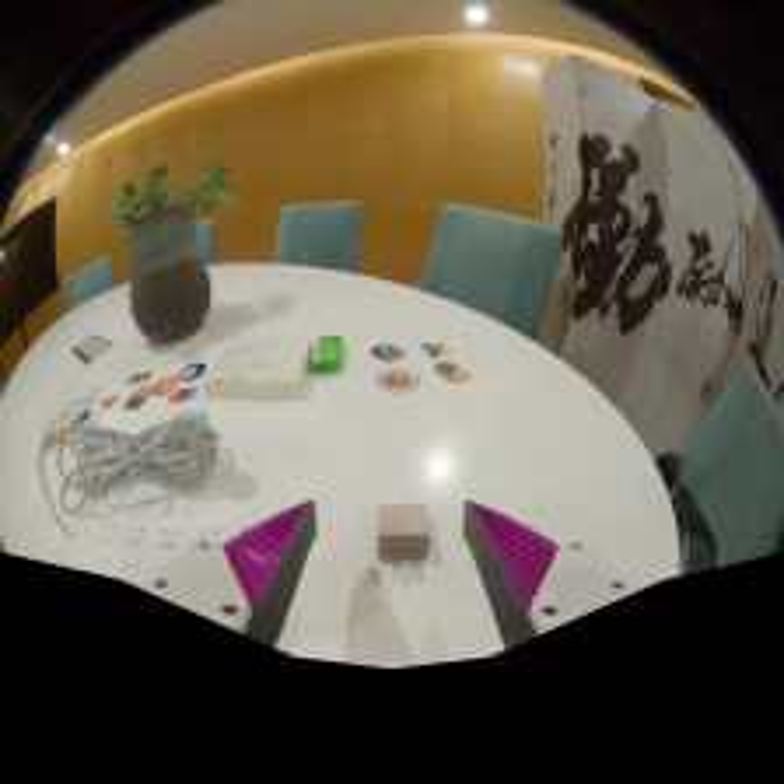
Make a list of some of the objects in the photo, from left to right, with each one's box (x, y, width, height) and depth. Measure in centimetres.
1. dark ceramic vase: [126, 203, 84, 140]; 43.3 cm
2. colorful sticker: [126, 385, 24, 25]; 37.1 cm
3. colorful sticker: [154, 374, 24, 22]; 39.7 cm
4. teal chair: [196, 217, 21, 49]; 127.4 cm
5. white power strip: [203, 340, 105, 59]; 39.1 cm
6. teal chair: [273, 203, 91, 70]; 125.0 cm
7. green box: [308, 336, 35, 38]; 42.6 cm
8. colorful sticker: [371, 343, 35, 21]; 49.2 cm
9. colorful sticker: [378, 368, 42, 24]; 42.8 cm
10. teal chair: [420, 203, 144, 137]; 90.6 cm
11. colorful sticker: [420, 343, 32, 17]; 49.7 cm
12. colorful sticker: [434, 360, 38, 25]; 44.9 cm

